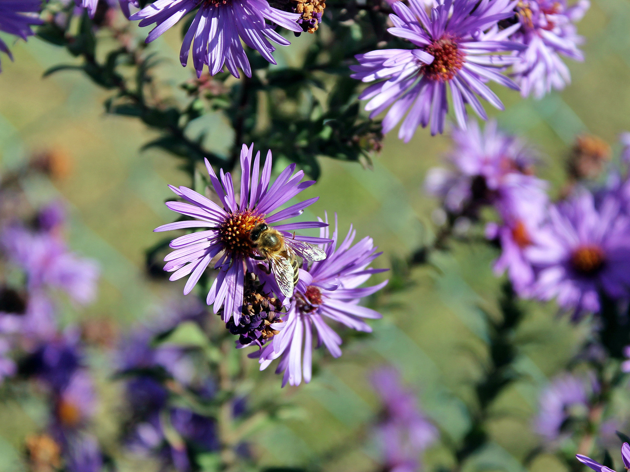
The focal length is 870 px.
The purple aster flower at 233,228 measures 3.3 cm across.
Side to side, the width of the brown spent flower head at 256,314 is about 1.1 cm.
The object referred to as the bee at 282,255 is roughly 1.2 cm long.
